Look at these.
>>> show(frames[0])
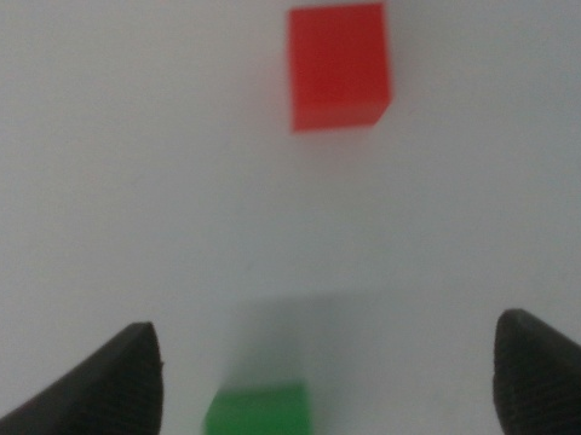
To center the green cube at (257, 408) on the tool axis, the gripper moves 0.03 m to the left and 0.12 m down.
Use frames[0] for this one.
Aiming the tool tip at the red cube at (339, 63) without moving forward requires 0.01 m to the right and 0.04 m up.
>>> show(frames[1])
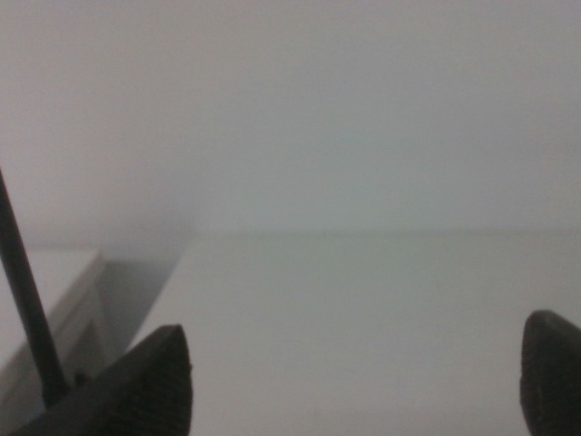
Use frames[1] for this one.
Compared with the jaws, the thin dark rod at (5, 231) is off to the left.
